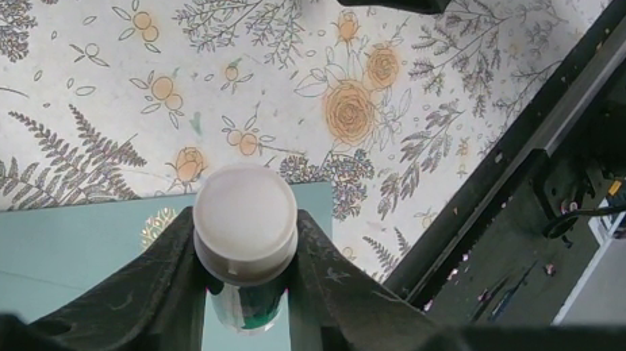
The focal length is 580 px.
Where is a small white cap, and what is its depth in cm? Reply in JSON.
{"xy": [245, 209], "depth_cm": 11.0}
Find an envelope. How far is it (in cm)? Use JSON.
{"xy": [22, 259], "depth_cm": 27.5}
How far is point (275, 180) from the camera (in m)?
0.112
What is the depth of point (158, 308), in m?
0.083
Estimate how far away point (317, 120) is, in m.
0.363
